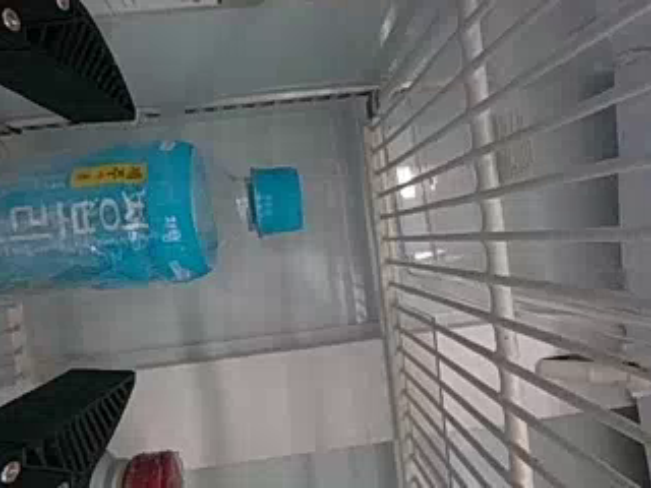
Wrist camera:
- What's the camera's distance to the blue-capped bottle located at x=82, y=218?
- approximately 16.5 cm
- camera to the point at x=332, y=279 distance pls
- approximately 36.0 cm
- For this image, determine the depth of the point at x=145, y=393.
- approximately 33.2 cm
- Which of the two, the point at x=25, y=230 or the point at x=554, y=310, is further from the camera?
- the point at x=554, y=310
